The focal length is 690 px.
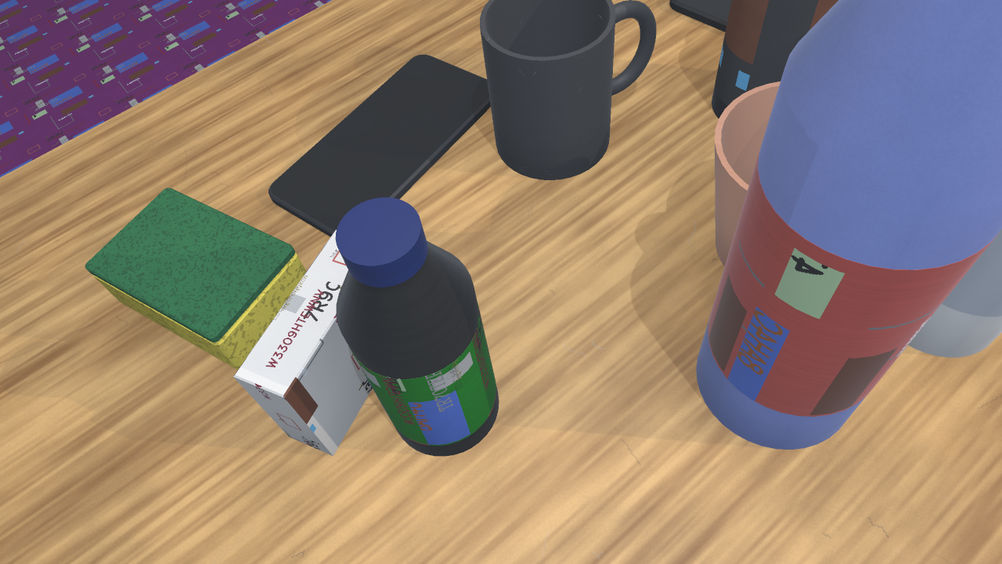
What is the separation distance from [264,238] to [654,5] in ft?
1.119

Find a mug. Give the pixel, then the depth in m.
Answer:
(557, 91), 0.381 m

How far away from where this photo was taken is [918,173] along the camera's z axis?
178mm

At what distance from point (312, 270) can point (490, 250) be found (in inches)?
4.73

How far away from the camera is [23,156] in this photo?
143.4 centimetres

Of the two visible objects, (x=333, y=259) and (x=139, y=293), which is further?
(x=139, y=293)

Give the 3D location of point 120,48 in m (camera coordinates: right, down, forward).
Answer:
(-0.883, -0.540, 1.612)

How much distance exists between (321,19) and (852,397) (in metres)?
0.474

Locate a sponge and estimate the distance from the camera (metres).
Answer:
(200, 274), 0.376 metres

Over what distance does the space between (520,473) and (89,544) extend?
0.696ft

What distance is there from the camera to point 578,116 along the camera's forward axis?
1.312 feet

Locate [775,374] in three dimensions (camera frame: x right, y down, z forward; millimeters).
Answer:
(110, 37, 279)

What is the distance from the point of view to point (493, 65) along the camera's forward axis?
0.386m

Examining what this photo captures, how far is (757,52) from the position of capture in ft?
1.306

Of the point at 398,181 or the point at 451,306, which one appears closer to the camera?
the point at 451,306

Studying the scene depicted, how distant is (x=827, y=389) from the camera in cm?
27.6

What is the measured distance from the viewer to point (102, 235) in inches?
17.70

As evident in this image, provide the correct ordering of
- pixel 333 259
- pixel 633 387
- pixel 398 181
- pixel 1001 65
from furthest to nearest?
pixel 398 181
pixel 633 387
pixel 333 259
pixel 1001 65

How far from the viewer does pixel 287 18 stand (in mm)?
1617
